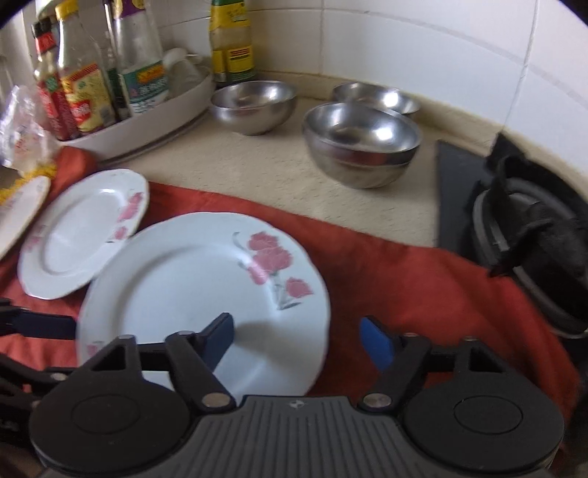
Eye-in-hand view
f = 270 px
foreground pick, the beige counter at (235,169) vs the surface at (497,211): The surface at (497,211)
